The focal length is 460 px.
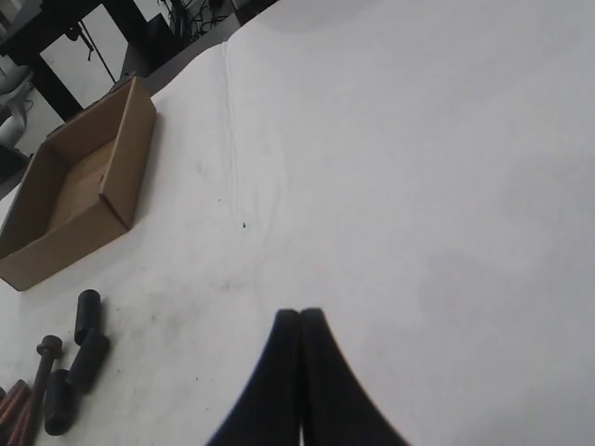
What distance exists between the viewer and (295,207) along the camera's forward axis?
32.0 centimetres

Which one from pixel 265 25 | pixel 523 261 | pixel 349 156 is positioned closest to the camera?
pixel 523 261

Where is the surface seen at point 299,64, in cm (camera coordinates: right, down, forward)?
(-1.0, -13.4, 44.7)

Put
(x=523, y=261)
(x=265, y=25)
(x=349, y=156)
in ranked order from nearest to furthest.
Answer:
1. (x=523, y=261)
2. (x=349, y=156)
3. (x=265, y=25)

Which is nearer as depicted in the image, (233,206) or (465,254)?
(465,254)

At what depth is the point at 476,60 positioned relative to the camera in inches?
13.84

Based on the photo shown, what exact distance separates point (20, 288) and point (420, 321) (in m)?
0.38

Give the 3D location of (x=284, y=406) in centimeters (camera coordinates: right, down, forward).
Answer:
(-0.5, 3.6, 8.0)

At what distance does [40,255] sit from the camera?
408 mm

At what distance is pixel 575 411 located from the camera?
0.609ft

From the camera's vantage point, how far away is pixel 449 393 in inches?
8.18

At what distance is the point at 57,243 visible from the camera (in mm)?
402

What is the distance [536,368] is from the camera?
7.93 inches

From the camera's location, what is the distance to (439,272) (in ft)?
0.81

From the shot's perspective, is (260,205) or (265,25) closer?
(260,205)

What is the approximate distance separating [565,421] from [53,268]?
0.41 meters

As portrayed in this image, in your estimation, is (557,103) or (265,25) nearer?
(557,103)

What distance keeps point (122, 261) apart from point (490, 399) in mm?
298

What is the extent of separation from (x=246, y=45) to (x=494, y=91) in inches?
11.76

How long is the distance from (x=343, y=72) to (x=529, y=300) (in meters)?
0.26

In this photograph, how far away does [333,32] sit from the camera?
464 mm

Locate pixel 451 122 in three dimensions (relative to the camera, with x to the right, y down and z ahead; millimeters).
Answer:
(98, -55, 319)

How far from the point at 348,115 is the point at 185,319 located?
0.20m
